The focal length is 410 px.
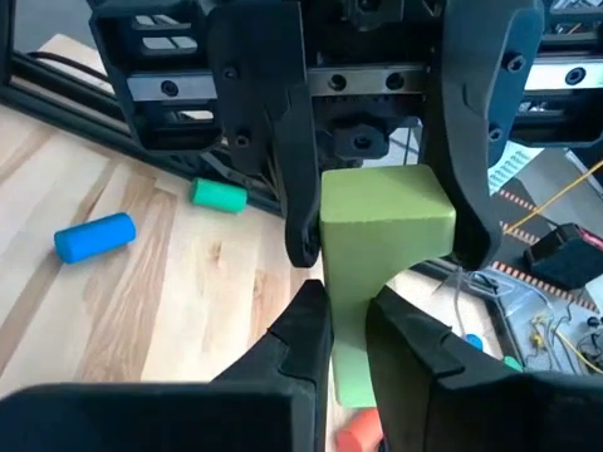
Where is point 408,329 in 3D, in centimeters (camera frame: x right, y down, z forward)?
(2.0, 1.9, 7.5)

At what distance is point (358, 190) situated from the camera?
0.316 ft

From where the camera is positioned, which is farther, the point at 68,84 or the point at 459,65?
the point at 68,84

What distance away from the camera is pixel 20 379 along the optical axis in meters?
0.286

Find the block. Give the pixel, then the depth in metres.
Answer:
(383, 256), 0.090 metres

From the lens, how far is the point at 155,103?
155 mm

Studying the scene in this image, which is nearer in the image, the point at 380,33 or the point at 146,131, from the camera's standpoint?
the point at 380,33

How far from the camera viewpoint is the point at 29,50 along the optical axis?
496 millimetres

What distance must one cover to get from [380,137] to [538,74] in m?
0.059

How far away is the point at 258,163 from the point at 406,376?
0.332ft

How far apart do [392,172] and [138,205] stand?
1.269 feet

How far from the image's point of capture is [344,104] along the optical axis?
150 mm

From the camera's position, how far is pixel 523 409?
0.125ft

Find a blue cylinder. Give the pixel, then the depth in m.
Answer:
(96, 236), 0.359 m

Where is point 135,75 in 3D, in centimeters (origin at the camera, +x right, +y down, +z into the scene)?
(-6.0, -5.4, 14.6)

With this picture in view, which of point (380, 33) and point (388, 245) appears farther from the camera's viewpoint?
point (380, 33)

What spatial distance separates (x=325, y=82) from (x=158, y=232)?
0.332 m

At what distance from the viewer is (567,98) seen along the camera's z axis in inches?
6.07

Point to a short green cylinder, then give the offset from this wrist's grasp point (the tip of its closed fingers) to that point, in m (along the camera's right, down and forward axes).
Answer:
(220, 193), offset (-0.106, -0.056, 0.365)

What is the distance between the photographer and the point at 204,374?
35.4cm
